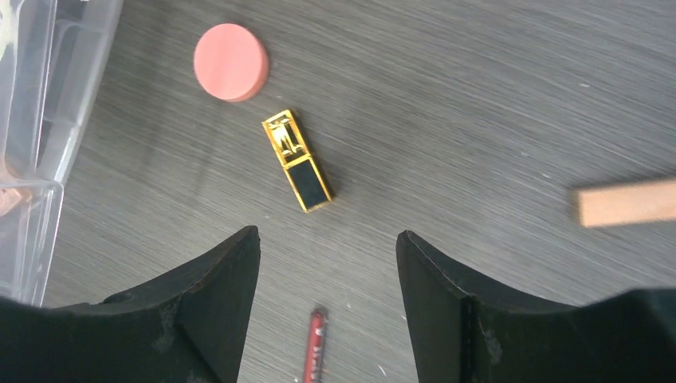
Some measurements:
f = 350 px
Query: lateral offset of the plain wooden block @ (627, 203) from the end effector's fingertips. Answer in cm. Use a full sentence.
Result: The side-to-side move that centers the gripper on the plain wooden block @ (627, 203) is 19.4 cm right.
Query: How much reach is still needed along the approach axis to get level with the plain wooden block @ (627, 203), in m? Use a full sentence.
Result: The along-axis distance from the fingertips to the plain wooden block @ (627, 203) works out to 0.055 m.
